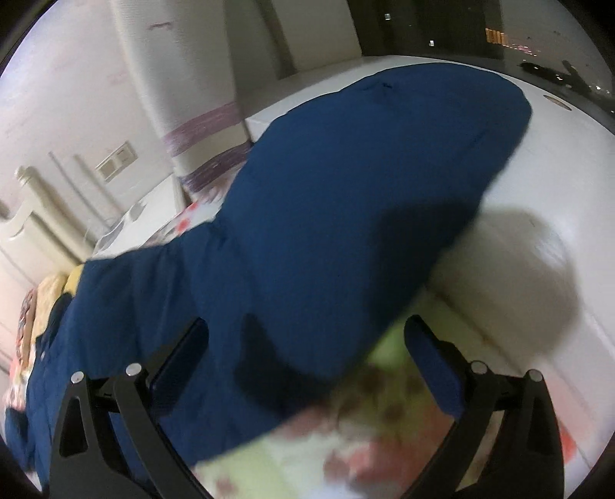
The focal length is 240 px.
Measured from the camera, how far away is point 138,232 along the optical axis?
665mm

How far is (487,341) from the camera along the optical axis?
0.301 feet

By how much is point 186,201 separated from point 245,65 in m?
0.47

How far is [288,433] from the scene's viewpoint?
0.355ft

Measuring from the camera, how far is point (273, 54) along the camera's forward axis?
36.0cm

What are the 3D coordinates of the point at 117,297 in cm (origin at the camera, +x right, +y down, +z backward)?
(-15.8, 3.8, -14.9)

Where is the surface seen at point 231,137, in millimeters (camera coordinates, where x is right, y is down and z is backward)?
(-88, -135, -246)

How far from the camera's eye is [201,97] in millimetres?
190

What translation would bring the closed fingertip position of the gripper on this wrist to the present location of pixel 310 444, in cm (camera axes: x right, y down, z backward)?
(0.1, 7.2, 2.8)

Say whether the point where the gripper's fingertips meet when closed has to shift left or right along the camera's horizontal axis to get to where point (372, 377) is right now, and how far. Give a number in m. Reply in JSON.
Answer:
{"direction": "right", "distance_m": 0.036}

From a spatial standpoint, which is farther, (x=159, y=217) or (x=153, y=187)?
(x=153, y=187)

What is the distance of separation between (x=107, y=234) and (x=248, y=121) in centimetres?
94.1

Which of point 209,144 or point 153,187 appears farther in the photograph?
point 153,187

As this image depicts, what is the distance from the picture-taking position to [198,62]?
6.28 inches

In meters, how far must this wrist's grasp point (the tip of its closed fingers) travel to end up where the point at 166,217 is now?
0.69

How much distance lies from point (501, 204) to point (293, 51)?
50.8cm

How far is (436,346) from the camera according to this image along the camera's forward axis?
0.254 feet

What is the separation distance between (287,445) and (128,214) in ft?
3.38

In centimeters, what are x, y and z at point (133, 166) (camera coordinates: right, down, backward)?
(-67.8, -33.5, -70.5)

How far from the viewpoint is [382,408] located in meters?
0.10

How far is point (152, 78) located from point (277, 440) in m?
0.32

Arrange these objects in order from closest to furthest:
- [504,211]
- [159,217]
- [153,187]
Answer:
1. [504,211]
2. [159,217]
3. [153,187]

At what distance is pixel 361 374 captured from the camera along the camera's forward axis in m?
0.12

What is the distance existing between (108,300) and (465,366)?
236mm

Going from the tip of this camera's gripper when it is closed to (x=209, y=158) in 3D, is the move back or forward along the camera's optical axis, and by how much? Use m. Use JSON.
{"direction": "forward", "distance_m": 0.118}

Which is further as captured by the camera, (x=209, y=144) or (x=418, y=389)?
(x=209, y=144)

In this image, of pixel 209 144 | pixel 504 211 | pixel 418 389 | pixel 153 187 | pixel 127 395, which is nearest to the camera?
pixel 127 395
